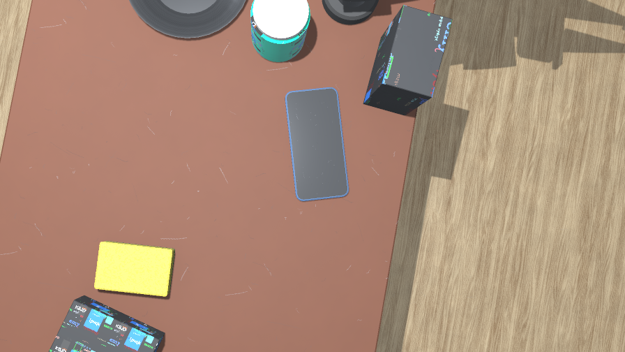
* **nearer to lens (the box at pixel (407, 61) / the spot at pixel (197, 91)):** The box at pixel (407, 61)
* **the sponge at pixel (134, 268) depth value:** 1055 millimeters
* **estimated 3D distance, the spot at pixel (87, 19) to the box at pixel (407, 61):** 445 millimeters
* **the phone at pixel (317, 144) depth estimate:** 1107 millimeters
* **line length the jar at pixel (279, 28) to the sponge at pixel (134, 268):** 357 millimeters
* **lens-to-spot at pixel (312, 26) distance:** 1123 millimeters
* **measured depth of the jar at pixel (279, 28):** 973 millimeters
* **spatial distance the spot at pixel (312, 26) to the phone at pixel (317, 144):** 162 millimeters
